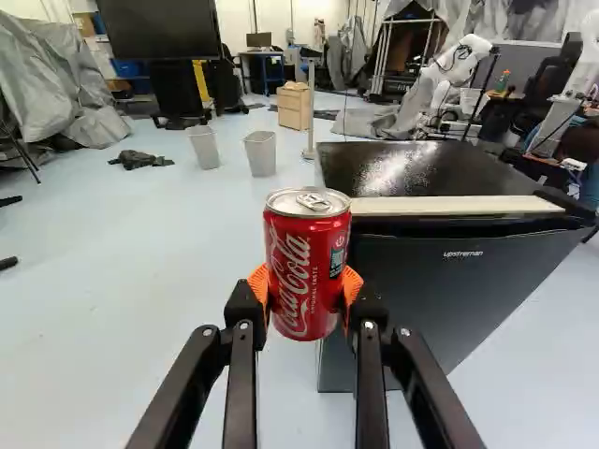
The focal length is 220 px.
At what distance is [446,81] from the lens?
2.057 metres

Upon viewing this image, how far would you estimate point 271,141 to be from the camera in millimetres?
2140

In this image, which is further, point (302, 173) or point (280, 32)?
point (280, 32)

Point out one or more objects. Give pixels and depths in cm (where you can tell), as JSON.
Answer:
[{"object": "fridge", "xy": [431, 281], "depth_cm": 44.3}, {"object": "red drink can", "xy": [301, 249]}]

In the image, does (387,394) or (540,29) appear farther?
(540,29)

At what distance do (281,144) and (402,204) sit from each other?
3031 mm

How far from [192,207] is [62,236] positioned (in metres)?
0.879

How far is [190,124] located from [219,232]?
3.092 meters

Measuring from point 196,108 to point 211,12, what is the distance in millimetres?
1379

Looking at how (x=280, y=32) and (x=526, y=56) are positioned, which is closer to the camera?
(x=526, y=56)

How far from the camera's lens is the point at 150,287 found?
1.213 m

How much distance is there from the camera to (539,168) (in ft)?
3.741

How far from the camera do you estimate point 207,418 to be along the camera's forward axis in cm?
76.7

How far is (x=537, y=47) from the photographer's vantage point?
2.339 m

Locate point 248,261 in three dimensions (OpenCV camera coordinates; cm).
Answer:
(-37.3, 17.2, 137.5)

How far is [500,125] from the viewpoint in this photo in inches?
96.11

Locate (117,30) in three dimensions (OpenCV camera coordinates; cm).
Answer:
(-257.4, -272.4, 287.0)

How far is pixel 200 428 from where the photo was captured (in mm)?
744
